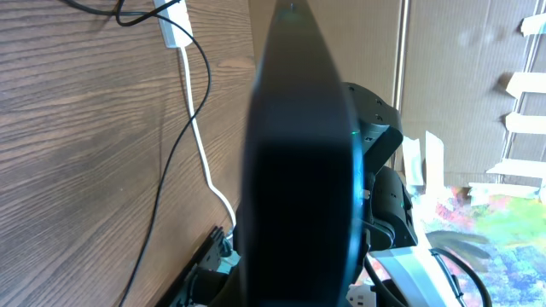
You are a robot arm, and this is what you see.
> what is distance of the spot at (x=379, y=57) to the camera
Around 80.4 cm.
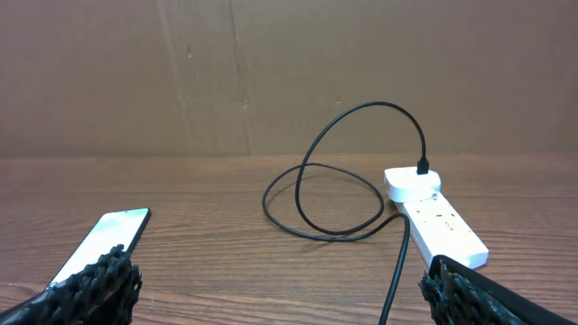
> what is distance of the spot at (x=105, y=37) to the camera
Around 59.9 cm.
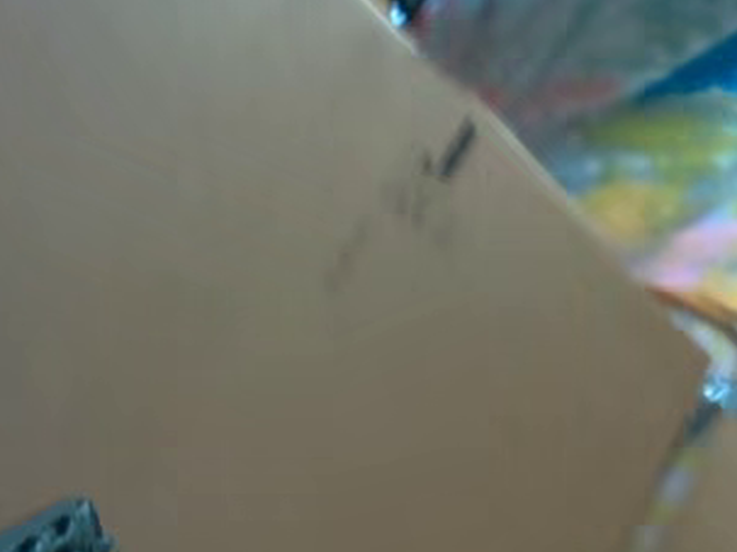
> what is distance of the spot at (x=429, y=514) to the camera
Around 86.6 cm.
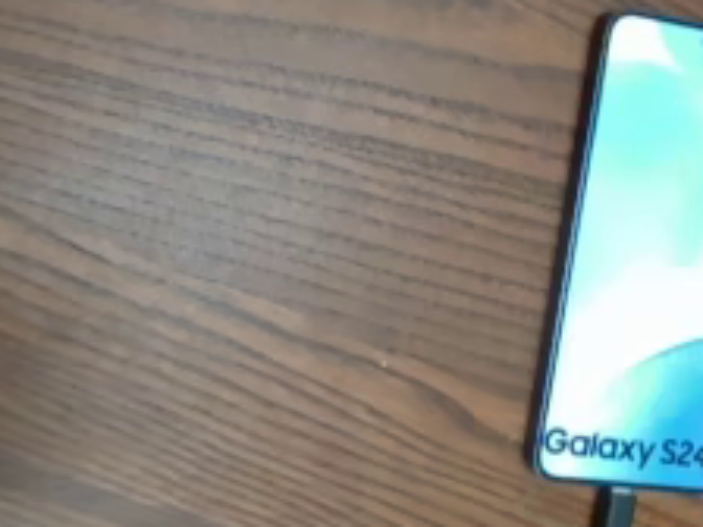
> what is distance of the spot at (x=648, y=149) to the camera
Around 36.2 cm.
